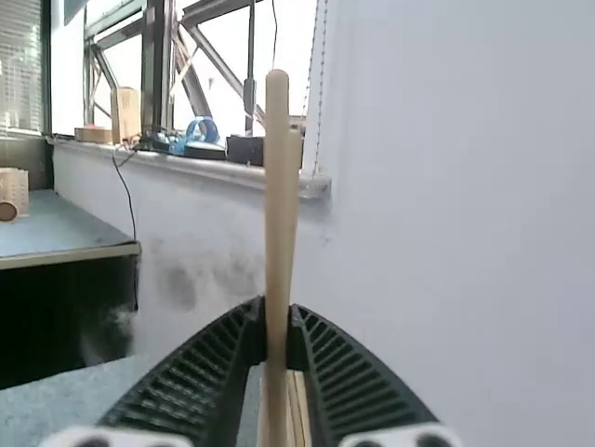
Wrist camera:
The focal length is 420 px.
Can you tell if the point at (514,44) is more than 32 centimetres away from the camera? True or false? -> True.
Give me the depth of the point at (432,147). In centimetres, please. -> ~47 centimetres.
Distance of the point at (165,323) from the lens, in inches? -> ~40 inches.
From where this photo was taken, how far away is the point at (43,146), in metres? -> ~1.76 metres.
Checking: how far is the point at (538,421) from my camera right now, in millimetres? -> ~399 millimetres.
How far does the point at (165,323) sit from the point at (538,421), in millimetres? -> ~849 millimetres.
